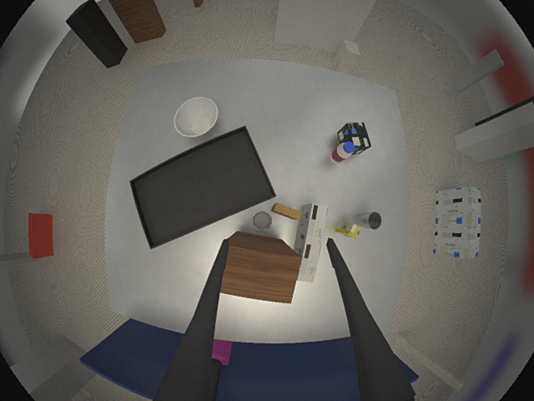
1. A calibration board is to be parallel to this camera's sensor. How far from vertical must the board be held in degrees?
85
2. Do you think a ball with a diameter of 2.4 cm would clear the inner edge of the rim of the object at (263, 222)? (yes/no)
Yes.
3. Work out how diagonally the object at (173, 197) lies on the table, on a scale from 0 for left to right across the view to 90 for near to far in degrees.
23
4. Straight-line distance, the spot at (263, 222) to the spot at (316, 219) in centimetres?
15.8
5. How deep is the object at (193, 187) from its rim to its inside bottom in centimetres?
2.2
